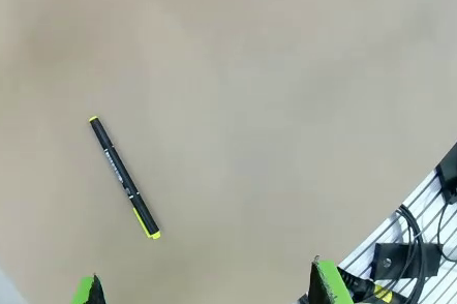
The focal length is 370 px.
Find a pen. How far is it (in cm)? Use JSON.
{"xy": [142, 213], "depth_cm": 36.0}
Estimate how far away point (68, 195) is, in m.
0.363
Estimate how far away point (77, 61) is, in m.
0.362
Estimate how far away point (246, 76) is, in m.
0.374
